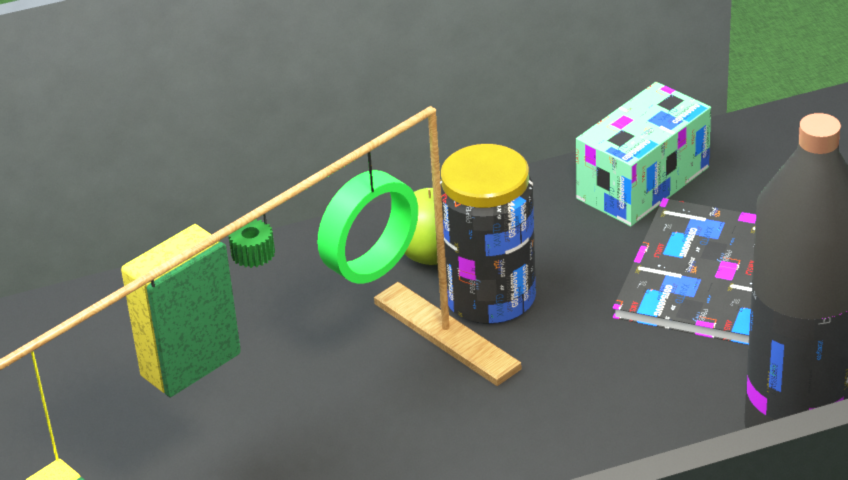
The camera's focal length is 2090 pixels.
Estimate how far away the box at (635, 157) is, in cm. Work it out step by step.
Physical size ≈ 15.0 cm
Edges: (580, 199), (706, 105)
Apparent size = sqrt((706 - 580)^2 + (199 - 105)^2) = 157 px
Distance from the camera = focal length * physical size / apparent size = 2090 * 15.0 / 157 = 199.7 cm
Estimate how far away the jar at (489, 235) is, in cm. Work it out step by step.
Physical size ≈ 16.2 cm
Edges: (484, 144), (495, 322)
Apparent size = sqrt((495 - 484)^2 + (322 - 144)^2) = 178 px
Distance from the camera = focal length * physical size / apparent size = 2090 * 16.2 / 178 = 190.2 cm
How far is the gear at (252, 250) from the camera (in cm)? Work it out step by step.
Physical size ≈ 3.5 cm
Edges: (248, 223), (255, 266)
Apparent size = sqrt((255 - 248)^2 + (266 - 223)^2) = 44 px
Distance from the camera = focal length * physical size / apparent size = 2090 * 3.5 / 44 = 166.2 cm
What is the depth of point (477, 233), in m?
1.82
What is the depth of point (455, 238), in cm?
183.4
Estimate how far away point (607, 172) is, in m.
1.97
